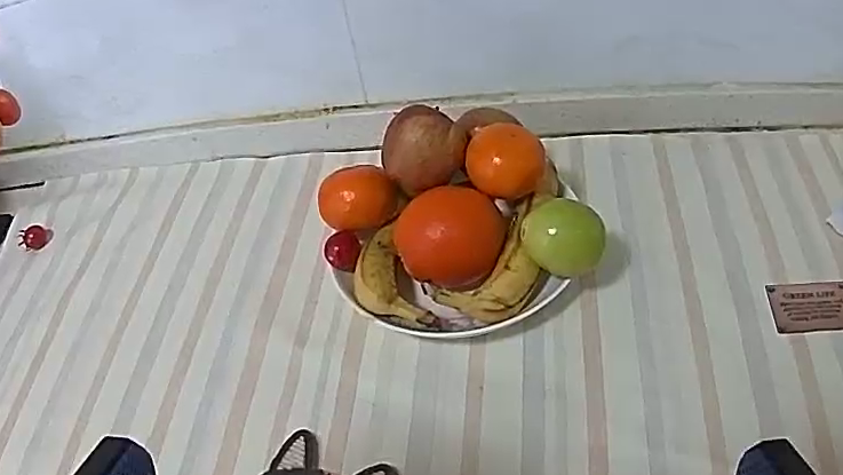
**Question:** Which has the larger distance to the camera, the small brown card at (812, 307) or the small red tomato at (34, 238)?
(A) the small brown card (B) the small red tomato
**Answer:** (B) the small red tomato

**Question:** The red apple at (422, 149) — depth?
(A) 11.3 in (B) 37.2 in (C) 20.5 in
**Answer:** (C) 20.5 in

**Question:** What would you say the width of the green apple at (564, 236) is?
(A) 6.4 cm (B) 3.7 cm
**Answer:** (A) 6.4 cm

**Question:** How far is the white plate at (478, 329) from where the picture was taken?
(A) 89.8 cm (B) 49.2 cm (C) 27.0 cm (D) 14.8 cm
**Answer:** (B) 49.2 cm

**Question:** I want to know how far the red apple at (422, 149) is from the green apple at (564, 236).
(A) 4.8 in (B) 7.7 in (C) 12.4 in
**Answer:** (A) 4.8 in

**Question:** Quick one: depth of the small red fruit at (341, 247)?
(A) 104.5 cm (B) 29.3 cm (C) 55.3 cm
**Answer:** (C) 55.3 cm

